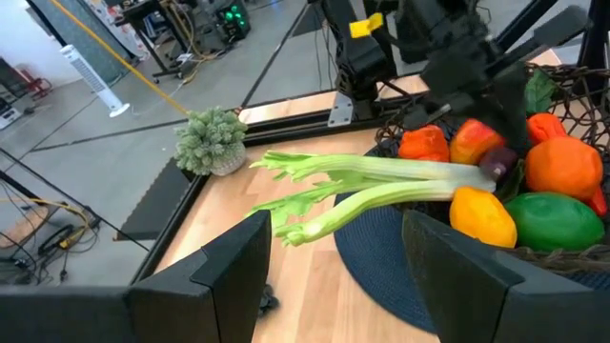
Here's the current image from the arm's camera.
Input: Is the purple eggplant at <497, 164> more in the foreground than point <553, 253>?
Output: No.
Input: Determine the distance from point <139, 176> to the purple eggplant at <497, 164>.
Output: 284.6 cm.
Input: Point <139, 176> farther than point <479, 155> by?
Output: 226.0 cm.
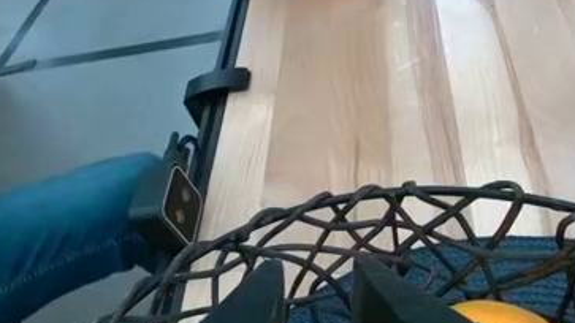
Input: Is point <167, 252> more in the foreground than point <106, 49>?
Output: Yes.
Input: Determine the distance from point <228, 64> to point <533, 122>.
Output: 26.2 cm.
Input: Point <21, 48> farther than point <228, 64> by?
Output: 177.8 cm.
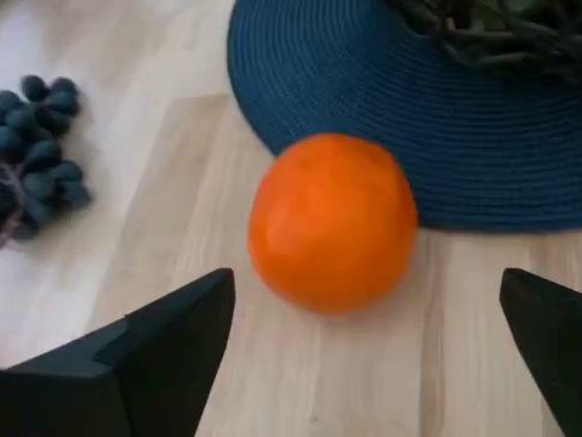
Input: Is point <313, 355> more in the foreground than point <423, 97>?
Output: Yes.
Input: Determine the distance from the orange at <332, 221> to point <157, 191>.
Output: 15.9 cm.
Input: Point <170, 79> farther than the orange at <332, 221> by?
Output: 16.9 cm.
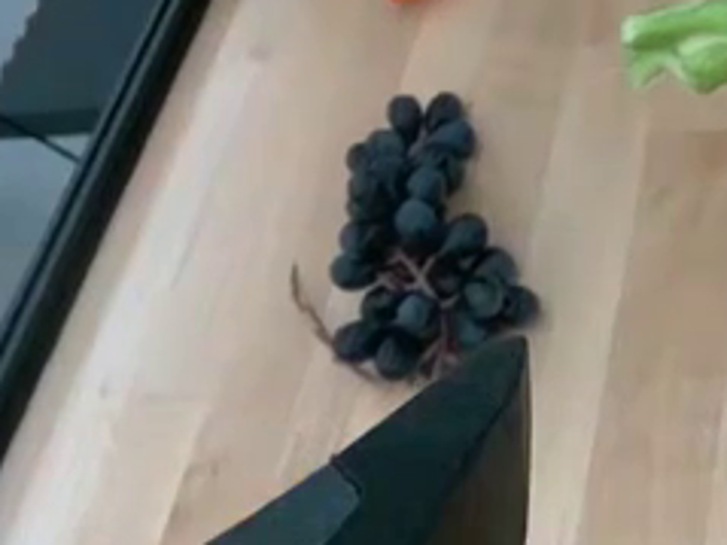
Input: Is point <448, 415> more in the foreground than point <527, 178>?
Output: Yes.
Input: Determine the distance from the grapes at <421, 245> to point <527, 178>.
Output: 6.7 cm.
